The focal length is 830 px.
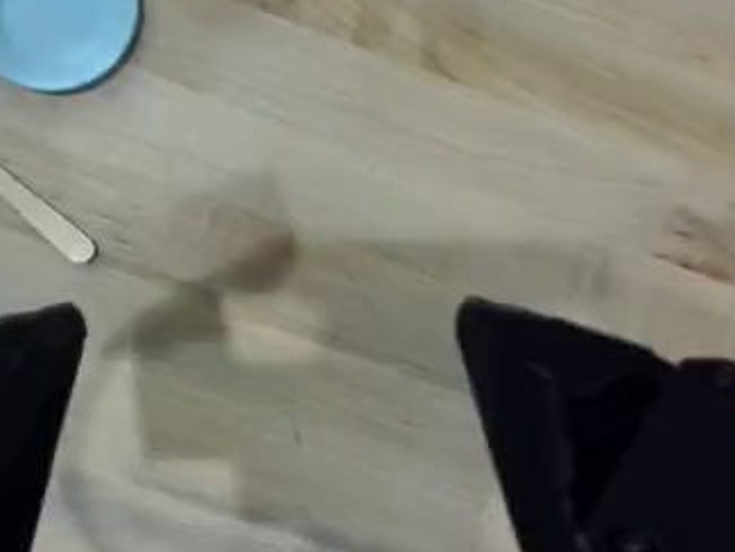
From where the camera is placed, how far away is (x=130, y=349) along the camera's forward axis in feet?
1.23

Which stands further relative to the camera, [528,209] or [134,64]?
[528,209]

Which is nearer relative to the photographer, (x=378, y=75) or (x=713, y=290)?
(x=378, y=75)

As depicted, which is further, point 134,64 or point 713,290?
point 713,290

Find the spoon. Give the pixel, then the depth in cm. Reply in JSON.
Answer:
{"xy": [1, 175], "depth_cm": 36.1}

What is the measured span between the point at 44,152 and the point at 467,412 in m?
0.23

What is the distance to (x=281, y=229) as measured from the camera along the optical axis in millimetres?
385

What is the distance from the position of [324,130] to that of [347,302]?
0.08 meters

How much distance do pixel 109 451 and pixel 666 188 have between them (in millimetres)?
291

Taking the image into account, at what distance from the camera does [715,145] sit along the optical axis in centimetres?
41.9

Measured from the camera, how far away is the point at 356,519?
39.2 centimetres

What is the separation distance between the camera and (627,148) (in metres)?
0.41

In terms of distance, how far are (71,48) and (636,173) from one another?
0.27 m

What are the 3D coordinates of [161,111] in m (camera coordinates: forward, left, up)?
(0.376, 0.096, 0.077)

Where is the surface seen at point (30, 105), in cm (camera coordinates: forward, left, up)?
(36.6, 15.5, 7.9)

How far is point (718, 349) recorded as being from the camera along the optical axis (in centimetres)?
42.0

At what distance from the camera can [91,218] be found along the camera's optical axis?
0.37 meters

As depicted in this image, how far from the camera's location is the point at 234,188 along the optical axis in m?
0.38
